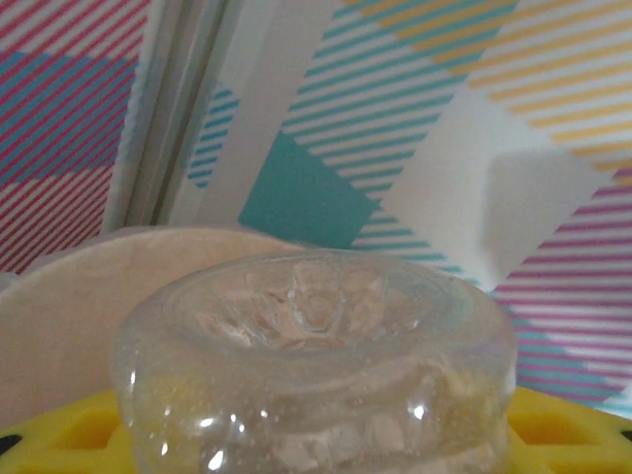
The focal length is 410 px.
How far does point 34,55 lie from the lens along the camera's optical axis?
0.214 m

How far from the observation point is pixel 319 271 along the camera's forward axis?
0.118 metres

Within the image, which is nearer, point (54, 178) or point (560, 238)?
point (560, 238)

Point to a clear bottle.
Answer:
(313,366)

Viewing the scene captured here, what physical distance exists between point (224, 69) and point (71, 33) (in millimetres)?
95

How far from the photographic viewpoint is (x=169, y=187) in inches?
13.34

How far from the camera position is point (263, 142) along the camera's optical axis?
11.46 inches

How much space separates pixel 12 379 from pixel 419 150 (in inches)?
8.81

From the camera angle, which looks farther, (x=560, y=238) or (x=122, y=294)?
(x=560, y=238)

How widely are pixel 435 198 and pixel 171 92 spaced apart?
0.639 ft

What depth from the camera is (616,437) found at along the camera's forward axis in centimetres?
6.0

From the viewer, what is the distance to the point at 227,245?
235 mm

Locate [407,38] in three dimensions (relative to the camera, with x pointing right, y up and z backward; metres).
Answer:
(0.051, 0.110, -0.223)

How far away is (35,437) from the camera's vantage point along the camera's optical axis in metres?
0.062

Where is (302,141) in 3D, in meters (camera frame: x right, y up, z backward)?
(-0.009, 0.065, -0.275)

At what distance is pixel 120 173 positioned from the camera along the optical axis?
32.2 centimetres

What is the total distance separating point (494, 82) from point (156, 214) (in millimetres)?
278

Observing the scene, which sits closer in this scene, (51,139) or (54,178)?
(51,139)
